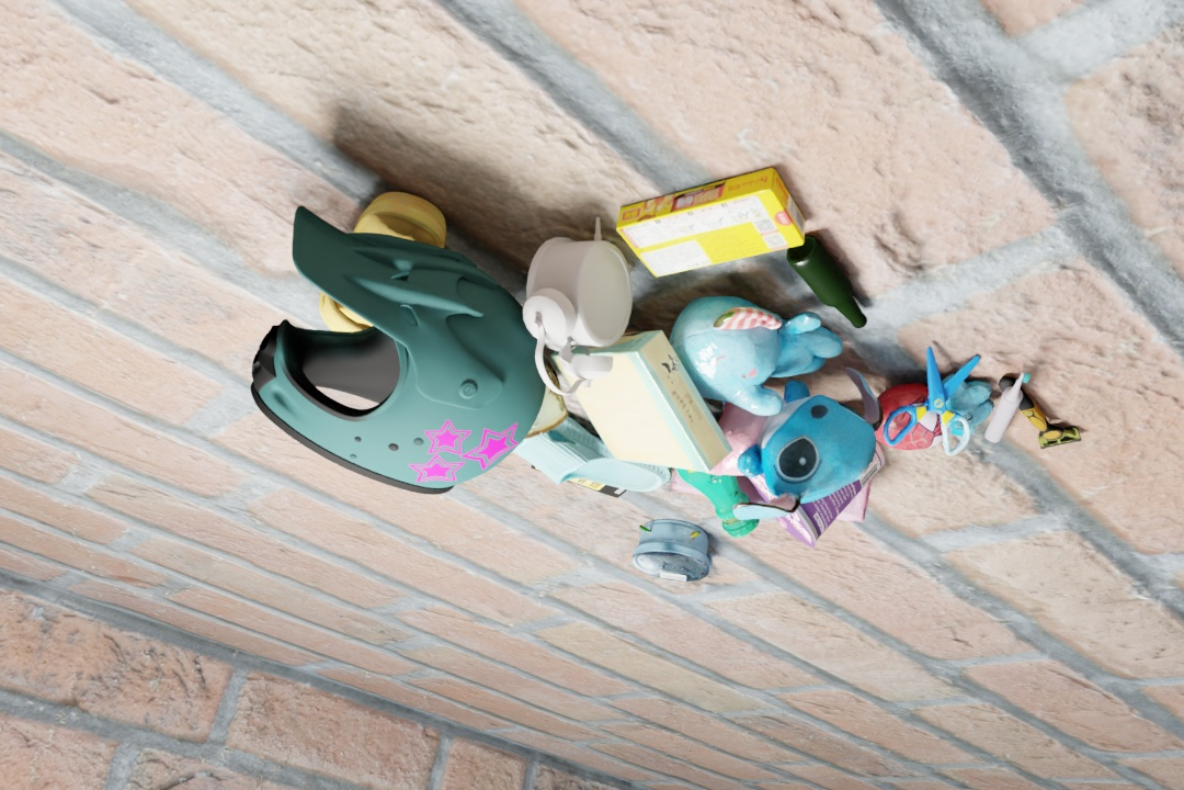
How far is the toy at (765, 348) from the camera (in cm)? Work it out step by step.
Opposite edges: (674, 321), (838, 355)
Physical size parallel to the image plane ≈ 16.5 cm
Size in the image = √((838 - 674)² + (355 - 321)²) = 167 px
Focal length ≈ 1010 px
Distance from the camera = focal length × physical size / size in the image = 1010 × 16.5 / 167 = 99.8 cm
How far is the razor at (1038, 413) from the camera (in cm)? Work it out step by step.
Opposite edges: (1004, 375), (1066, 443)
Physical size parallel to the image plane ≈ 9.8 cm
Size in the image = √((1066 - 1004)² + (443 - 375)²) = 92 px
Distance from the camera = focal length × physical size / size in the image = 1010 × 9.8 / 92 = 107.6 cm
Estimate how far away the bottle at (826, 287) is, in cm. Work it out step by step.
Opposite edges: (797, 246), (864, 326)
Physical size parallel to the image plane ≈ 9.6 cm
Size in the image = √((864 - 797)² + (326 - 246)²) = 104 px
Distance from the camera = focal length × physical size / size in the image = 1010 × 9.6 / 104 = 93.2 cm
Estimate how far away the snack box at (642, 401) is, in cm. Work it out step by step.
Opposite edges: (622, 336), (705, 471)
Physical size parallel to the image plane ≈ 16.2 cm
Size in the image = √((705 - 622)² + (471 - 336)²) = 158 px
Distance from the camera = focal length × physical size / size in the image = 1010 × 16.2 / 158 = 103.6 cm
